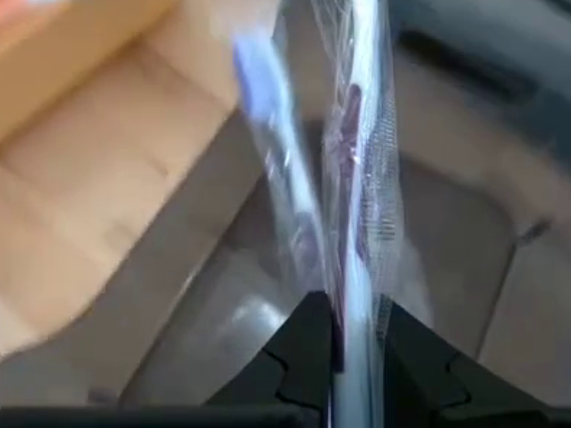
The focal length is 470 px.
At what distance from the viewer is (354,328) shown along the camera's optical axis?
0.295 feet

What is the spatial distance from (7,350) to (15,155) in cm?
9.0

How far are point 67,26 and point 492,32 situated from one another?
222mm

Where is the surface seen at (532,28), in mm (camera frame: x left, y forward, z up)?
(-144, 270, 108)

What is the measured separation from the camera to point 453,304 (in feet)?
0.653

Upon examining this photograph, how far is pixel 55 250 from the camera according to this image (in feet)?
0.664

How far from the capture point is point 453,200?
221 millimetres

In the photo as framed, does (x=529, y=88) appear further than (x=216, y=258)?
Yes

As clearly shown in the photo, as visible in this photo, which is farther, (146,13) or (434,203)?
(146,13)

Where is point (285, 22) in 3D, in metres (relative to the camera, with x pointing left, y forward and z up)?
(0.000, 0.264, 0.106)

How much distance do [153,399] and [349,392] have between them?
0.119 metres

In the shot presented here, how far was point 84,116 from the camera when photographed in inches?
9.15

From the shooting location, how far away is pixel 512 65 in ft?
0.849

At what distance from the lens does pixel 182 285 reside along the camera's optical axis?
19.8 centimetres

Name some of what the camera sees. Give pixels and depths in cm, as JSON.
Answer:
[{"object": "dark tray", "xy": [492, 259], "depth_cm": 20.9}]

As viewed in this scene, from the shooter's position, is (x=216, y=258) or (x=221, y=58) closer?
(x=216, y=258)

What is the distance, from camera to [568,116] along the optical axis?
24.6 centimetres
